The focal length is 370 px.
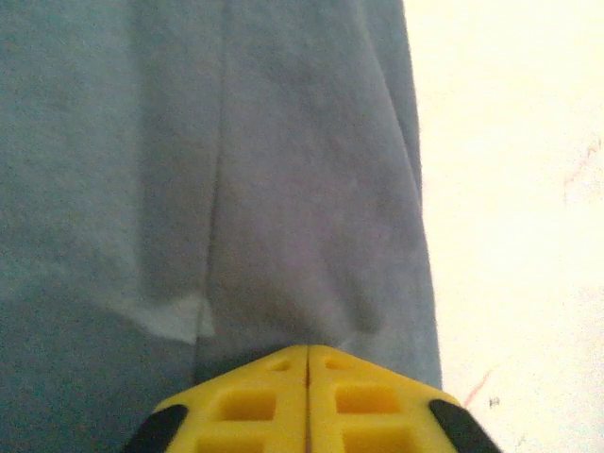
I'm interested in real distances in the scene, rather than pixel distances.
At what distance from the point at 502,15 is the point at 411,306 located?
5.41 inches

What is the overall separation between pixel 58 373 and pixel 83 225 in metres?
0.03

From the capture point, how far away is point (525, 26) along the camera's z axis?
171mm

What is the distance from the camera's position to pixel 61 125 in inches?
2.99

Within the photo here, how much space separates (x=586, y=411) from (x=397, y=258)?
0.14 m

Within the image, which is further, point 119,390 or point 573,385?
point 573,385

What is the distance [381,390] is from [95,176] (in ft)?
0.24

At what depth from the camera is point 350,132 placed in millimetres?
109

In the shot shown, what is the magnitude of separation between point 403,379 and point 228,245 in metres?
0.05

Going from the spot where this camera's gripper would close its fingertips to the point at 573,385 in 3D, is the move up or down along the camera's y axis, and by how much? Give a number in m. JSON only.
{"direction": "down", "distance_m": 0.037}

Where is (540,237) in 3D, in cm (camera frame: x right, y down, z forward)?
(10.5, 0.5, 16.2)

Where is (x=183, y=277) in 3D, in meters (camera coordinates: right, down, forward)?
(-0.028, 0.012, 0.086)

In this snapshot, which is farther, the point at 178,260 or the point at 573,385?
the point at 573,385

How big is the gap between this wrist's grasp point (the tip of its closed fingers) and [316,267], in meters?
0.03

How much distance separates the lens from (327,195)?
4.18 inches

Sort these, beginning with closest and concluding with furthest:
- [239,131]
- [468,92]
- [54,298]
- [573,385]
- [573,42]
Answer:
[54,298] < [239,131] < [468,92] < [573,385] < [573,42]

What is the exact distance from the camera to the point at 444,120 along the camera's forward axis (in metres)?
0.14

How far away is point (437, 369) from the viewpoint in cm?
12.2

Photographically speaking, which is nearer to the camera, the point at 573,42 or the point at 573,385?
the point at 573,385

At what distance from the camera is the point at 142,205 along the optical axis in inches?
3.26

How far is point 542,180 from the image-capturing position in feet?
0.55

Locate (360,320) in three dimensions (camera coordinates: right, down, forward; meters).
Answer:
(0.017, 0.028, 0.109)

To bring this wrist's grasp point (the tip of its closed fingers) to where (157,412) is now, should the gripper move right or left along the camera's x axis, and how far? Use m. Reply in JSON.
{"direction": "left", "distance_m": 0.026}

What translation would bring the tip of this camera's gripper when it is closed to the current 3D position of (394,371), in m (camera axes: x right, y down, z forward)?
(0.027, 0.010, 0.021)

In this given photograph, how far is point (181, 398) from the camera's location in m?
0.07

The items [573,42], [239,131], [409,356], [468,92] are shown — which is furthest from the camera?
[573,42]
